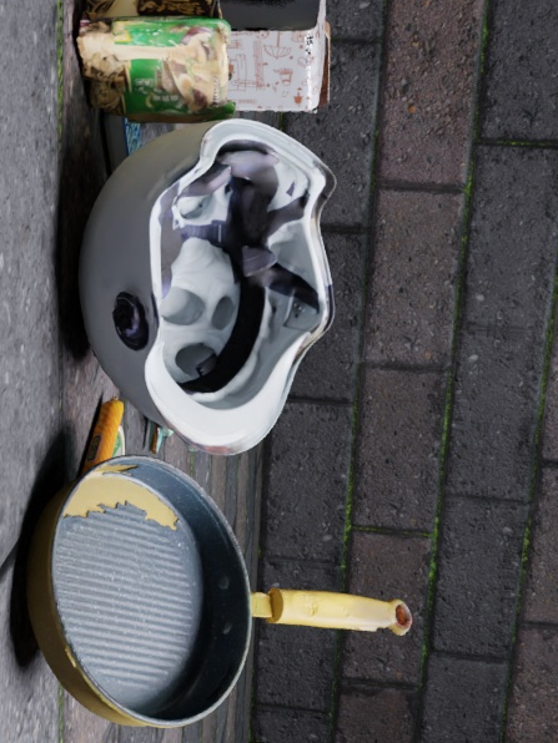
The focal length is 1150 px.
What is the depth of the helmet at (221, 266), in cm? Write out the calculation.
Endpoints: (219, 120), (219, 454)
Physical size: about 26.9 cm
Size in the image = 454 - 120 = 334 px
Distance = focal length * physical size / size in the image = 1150 * 26.9 / 334 = 92.6 cm
